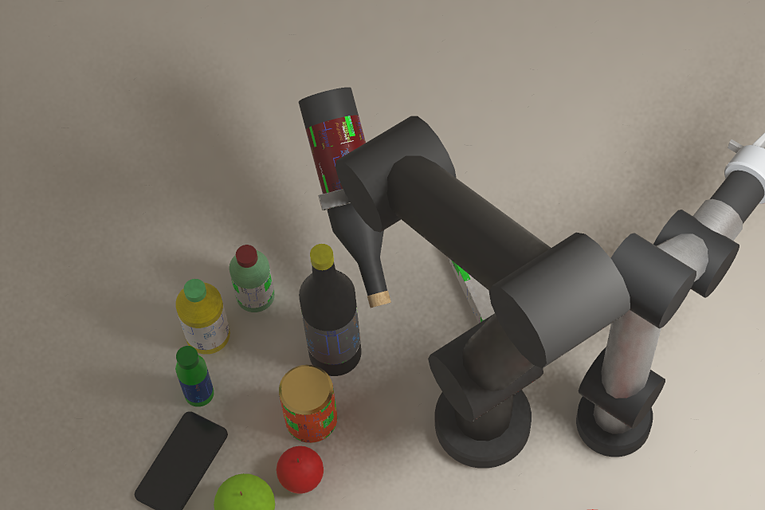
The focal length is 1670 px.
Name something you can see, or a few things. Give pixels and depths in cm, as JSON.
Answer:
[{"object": "phone", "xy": [181, 463], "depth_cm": 232.9}]

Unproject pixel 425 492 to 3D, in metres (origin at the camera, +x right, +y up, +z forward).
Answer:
(0.059, -0.328, 2.306)

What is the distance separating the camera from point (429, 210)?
1.93m

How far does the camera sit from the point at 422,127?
2028 millimetres

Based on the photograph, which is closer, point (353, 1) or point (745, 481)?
point (745, 481)

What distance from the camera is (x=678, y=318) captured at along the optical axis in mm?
2418

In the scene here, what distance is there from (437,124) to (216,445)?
61.7 cm

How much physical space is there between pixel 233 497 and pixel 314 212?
494 mm

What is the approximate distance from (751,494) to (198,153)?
38.16 inches

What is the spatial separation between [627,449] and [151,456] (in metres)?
0.66

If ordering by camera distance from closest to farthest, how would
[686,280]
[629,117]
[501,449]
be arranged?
[686,280], [501,449], [629,117]

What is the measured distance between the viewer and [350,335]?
2.30m

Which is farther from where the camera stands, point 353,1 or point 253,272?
point 353,1

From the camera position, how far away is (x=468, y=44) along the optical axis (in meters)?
2.66

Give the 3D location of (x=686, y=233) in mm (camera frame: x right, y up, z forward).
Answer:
(380, 26, 2088)

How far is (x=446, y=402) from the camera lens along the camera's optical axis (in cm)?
233.1

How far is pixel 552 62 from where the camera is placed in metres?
2.63

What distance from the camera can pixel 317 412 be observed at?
2.25 metres
